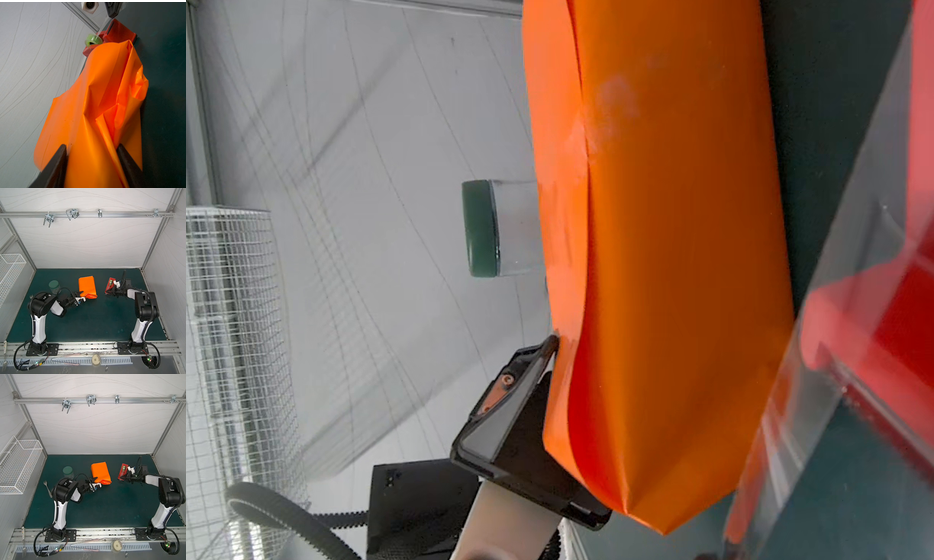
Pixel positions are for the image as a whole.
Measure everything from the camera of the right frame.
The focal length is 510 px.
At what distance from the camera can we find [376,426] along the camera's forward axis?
0.84 meters

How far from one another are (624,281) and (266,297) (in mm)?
737

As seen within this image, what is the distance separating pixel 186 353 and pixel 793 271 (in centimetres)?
79.6

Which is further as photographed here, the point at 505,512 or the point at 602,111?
the point at 505,512

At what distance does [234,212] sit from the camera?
0.76 m

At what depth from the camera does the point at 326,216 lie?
802 mm

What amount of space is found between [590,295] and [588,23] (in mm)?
85

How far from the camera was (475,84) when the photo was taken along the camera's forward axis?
2.677ft

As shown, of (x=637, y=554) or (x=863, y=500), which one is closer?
(x=863, y=500)

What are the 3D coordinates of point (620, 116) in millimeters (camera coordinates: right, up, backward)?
(22, 52, -176)

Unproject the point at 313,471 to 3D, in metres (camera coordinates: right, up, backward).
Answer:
(-0.324, -0.252, -0.834)

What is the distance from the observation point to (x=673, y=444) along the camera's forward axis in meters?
0.17

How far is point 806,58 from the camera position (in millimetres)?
179

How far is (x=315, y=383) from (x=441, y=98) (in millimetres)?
406

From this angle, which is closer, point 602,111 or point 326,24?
point 602,111

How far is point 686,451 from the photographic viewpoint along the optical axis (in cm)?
17.4

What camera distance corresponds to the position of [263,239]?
2.604ft
